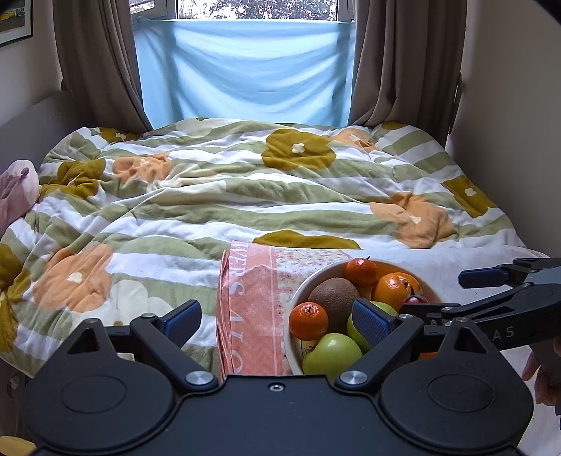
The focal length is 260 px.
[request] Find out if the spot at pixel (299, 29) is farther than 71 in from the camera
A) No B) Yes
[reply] A) No
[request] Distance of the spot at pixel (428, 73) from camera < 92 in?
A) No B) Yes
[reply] B) Yes
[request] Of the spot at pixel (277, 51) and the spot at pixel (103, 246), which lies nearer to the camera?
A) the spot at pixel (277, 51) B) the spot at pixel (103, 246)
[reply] B) the spot at pixel (103, 246)
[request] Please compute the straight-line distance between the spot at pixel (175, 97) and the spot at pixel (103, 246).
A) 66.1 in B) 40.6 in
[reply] B) 40.6 in
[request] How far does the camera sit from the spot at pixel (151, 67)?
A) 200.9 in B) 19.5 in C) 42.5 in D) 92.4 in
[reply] C) 42.5 in
